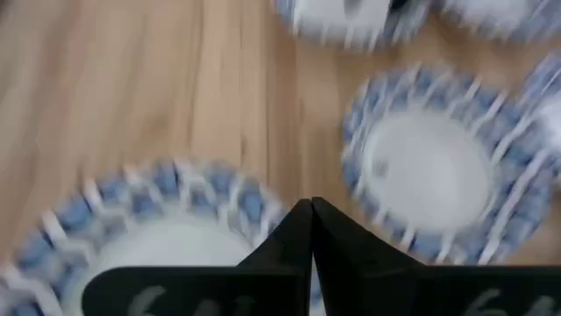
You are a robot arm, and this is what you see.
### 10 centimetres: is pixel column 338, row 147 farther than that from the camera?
Yes.

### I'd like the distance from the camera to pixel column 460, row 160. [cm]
The camera is 28.5 centimetres from pixel column 460, row 160.

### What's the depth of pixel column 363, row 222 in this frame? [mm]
That's 259 millimetres.

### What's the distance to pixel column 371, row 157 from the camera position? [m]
I'd say 0.282 metres.

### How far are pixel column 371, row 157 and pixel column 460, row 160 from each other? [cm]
Estimated: 9.2 centimetres.

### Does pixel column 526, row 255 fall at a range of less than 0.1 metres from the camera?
No.

